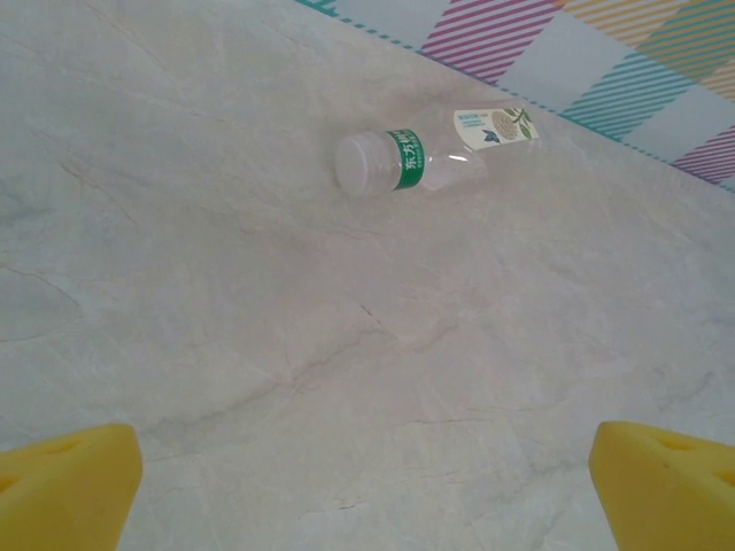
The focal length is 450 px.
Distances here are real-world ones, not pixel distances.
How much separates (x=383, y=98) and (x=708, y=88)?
1.109ft

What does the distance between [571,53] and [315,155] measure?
0.910 feet

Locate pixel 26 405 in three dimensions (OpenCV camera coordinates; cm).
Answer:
(-15.3, 5.9, 20.5)

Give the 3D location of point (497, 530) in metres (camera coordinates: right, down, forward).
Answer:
(0.084, 0.156, 0.274)

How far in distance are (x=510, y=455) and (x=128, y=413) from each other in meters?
0.232

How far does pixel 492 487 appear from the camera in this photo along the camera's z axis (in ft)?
0.928

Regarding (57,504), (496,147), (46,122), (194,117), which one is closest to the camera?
(57,504)

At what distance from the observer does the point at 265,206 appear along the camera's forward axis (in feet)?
0.953

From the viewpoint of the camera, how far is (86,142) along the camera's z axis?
259mm

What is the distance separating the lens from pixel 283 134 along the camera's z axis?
31.6 cm

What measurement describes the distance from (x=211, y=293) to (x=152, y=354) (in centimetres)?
4.5

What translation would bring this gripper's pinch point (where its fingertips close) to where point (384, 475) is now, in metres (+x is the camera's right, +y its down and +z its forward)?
(0.012, 0.079, 0.166)

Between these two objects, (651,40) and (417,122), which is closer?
(417,122)

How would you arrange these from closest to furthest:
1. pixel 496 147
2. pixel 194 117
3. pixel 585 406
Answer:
pixel 194 117, pixel 496 147, pixel 585 406

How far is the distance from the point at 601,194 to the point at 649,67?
0.125 m

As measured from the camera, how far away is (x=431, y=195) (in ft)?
1.153

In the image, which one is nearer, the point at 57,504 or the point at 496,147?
the point at 57,504

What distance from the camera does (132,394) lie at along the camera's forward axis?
22.3 cm

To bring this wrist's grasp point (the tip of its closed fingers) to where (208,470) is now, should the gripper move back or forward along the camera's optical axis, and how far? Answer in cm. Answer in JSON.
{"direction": "forward", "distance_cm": 13.2}

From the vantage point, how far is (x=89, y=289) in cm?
23.2

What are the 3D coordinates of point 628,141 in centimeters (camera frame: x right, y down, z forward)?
(30.8, -15.5, 51.3)

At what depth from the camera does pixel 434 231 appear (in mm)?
339

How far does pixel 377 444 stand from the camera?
26.4 centimetres

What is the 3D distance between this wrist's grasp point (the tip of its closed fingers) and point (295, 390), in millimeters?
170

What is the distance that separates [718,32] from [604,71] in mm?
88

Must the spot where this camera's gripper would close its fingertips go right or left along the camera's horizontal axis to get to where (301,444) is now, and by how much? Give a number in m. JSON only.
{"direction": "left", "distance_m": 0.033}
